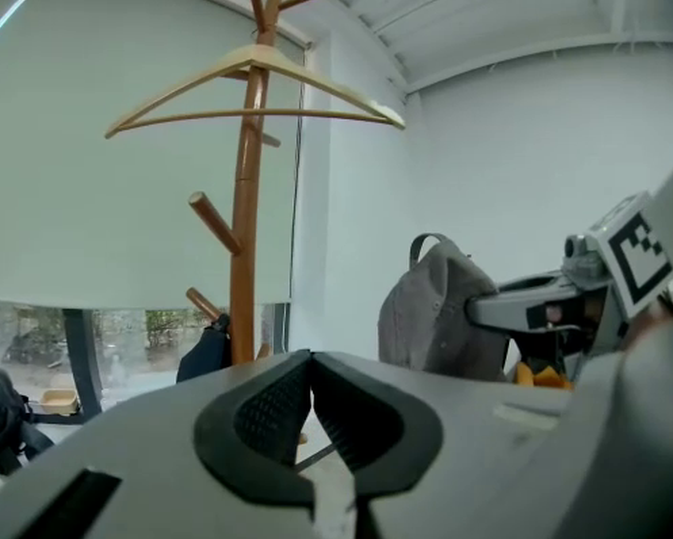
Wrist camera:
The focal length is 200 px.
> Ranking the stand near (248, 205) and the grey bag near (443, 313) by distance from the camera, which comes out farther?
The stand is further.
